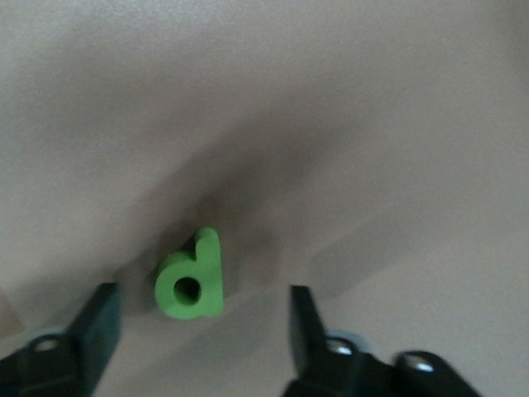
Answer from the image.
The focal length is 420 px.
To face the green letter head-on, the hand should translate 0.005m left and 0.017m up.
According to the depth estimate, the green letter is 0.149m from the camera.
